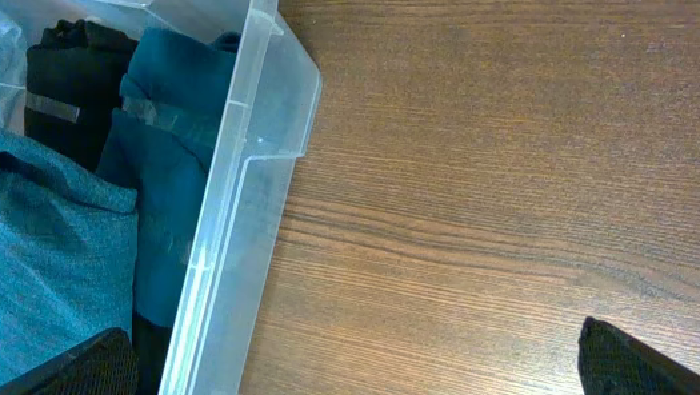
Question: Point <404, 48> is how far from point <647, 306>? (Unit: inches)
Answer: About 9.3 in

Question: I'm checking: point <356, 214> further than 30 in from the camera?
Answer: Nope

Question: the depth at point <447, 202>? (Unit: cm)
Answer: About 31.1 cm

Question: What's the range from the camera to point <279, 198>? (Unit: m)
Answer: About 0.326 m

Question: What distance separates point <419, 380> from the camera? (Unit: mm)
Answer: About 316 mm

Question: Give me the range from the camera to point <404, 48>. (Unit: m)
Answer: About 0.320 m

